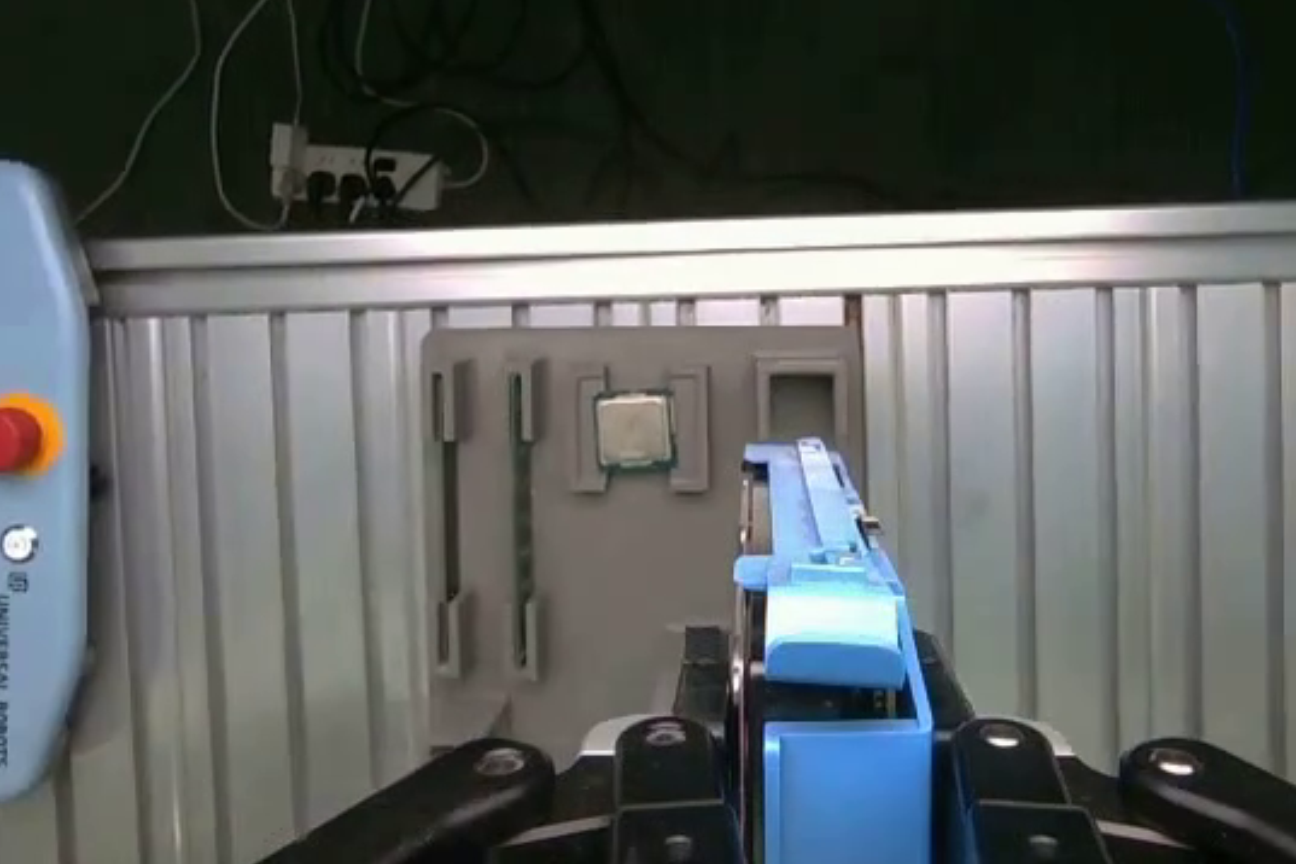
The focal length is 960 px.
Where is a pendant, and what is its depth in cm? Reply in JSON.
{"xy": [27, 508], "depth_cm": 42.9}
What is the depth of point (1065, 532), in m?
0.457
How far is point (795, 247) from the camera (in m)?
0.456
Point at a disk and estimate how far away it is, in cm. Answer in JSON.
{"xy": [812, 532], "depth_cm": 16.1}
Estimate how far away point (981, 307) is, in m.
0.455
